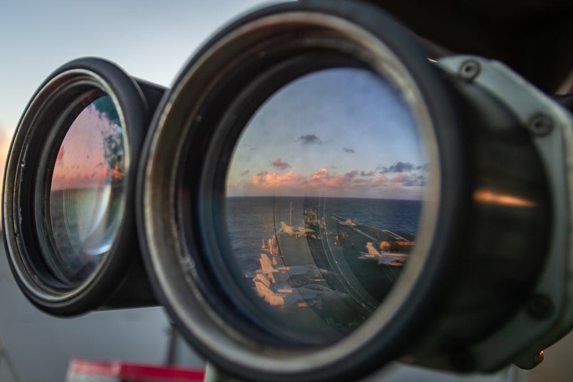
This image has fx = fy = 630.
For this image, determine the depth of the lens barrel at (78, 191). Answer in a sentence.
The distance from the camera to the lens barrel at (78, 191) is 38.6 cm.
